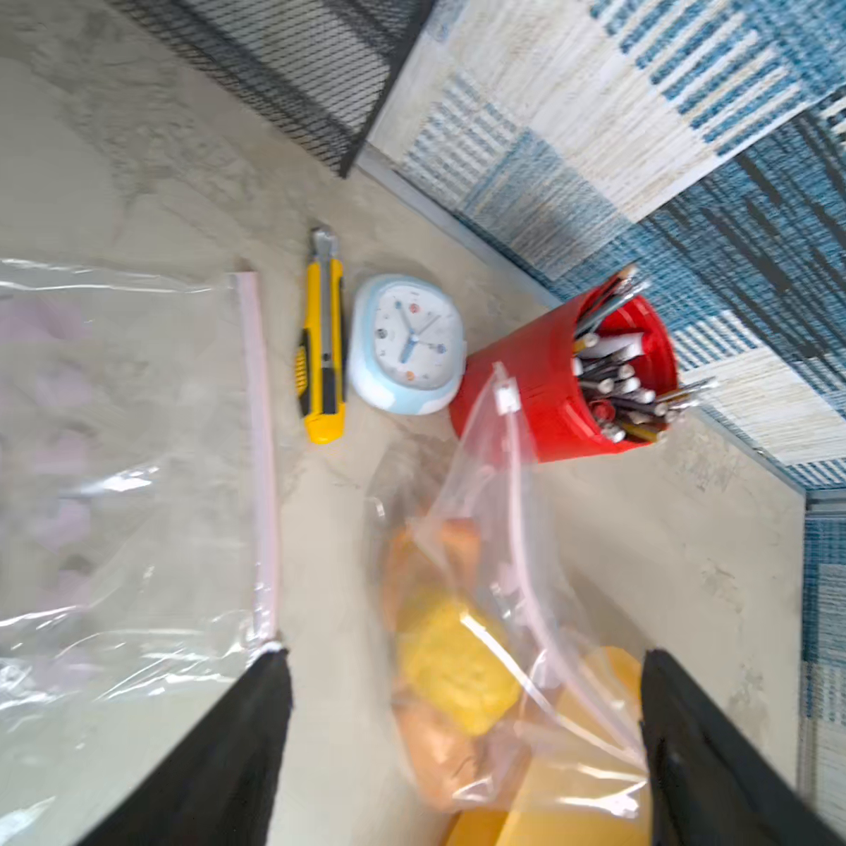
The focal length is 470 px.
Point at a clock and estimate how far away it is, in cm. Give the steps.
Position in the image: (405, 368)
Edges: (403, 413), (412, 277)
Size in the image = √((412 - 403)² + (413 - 277)²) = 136 px
Physical size ≈ 10.2 cm
Depth = focal length × physical size / size in the image = 470 × 10.2 / 136 = 35.2 cm
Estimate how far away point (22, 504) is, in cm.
26.3
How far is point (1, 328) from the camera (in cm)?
27.2
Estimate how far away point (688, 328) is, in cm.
51.6
